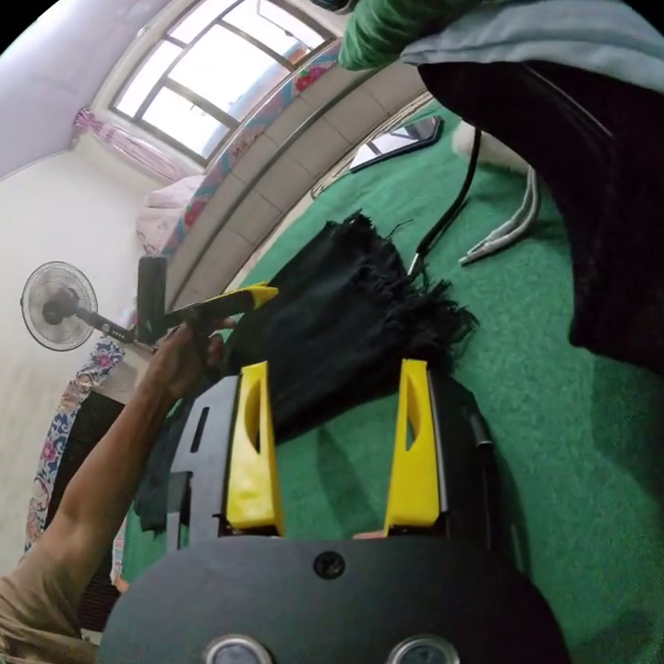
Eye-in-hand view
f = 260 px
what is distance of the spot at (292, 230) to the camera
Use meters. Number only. 0.588
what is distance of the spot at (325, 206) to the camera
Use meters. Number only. 0.508
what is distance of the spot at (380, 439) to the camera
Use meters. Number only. 0.168
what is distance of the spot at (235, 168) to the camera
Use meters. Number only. 1.139
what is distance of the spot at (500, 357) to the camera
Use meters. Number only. 0.137
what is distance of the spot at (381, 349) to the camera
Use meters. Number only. 0.184
